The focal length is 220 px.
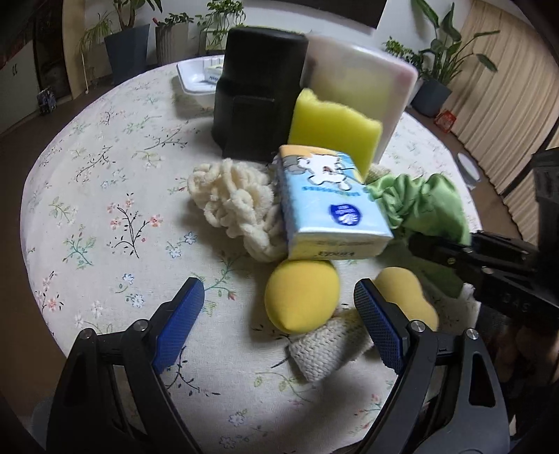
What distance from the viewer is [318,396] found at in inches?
3.58

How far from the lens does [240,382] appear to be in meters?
0.092

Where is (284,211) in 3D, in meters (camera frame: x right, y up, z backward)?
(0.003, 0.006, -0.110)

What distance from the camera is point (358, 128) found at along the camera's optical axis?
0.138 m

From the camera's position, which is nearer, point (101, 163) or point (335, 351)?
point (335, 351)

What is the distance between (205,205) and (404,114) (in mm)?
485

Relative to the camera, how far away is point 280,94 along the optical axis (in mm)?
152

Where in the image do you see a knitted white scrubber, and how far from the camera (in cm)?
(325, 352), 9.2 cm

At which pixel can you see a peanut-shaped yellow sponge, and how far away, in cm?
(402, 290), 10.8 cm

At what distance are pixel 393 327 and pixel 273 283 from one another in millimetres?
57

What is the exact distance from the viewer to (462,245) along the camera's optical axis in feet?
0.357

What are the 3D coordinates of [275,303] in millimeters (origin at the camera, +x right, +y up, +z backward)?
(-1, -35, -90)

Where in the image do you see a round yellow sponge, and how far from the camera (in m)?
[302,297], 0.089 m

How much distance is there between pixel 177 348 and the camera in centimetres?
7.4

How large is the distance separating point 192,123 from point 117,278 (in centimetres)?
18.1

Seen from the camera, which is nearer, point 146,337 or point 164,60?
point 146,337

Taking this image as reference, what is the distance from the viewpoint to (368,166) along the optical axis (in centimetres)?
15.7

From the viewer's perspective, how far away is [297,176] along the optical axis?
0.111 meters

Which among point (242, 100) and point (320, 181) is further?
point (242, 100)

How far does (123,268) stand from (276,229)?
0.343ft

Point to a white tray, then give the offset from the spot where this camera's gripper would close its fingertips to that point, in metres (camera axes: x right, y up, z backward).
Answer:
(196, 77), offset (-0.144, 0.294, -0.167)

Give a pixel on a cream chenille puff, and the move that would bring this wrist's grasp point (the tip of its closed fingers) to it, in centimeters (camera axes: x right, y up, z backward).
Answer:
(234, 202), offset (-2.2, 4.5, 2.4)
